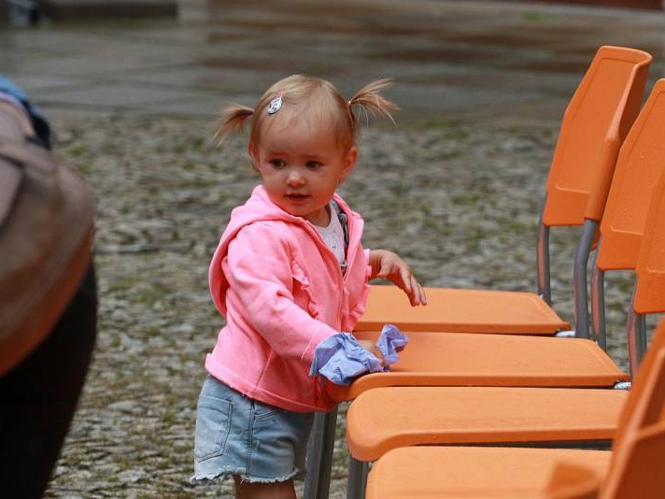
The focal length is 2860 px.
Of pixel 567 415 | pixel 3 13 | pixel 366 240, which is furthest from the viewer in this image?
pixel 3 13

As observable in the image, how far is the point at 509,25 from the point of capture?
32994 mm

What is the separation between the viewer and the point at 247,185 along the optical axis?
14329mm

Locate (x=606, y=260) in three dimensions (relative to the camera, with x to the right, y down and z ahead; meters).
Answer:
(0.59, 0.02, 6.18)

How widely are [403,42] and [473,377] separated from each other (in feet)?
77.4

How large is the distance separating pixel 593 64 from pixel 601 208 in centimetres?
49

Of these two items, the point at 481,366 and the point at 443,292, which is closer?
the point at 481,366

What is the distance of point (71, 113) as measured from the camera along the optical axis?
1855 cm

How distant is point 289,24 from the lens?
32533mm

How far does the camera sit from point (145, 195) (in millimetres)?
13901

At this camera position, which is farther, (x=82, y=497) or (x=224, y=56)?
(x=224, y=56)

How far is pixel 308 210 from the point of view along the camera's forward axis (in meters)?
5.53

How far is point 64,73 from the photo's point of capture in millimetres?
22975

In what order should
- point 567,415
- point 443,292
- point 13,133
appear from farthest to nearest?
point 443,292
point 567,415
point 13,133

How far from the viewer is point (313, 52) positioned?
26.7m

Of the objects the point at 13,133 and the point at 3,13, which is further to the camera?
the point at 3,13

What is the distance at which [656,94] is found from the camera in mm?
6107

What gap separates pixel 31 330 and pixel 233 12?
107ft

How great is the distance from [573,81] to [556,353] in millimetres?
17094

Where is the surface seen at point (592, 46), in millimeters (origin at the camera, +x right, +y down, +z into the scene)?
(2591, -2023, 28477)

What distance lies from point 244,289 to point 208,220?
7580 millimetres

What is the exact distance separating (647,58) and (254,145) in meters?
1.31

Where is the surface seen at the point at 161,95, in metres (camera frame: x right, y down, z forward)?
(-1.24, -1.11, 20.63)
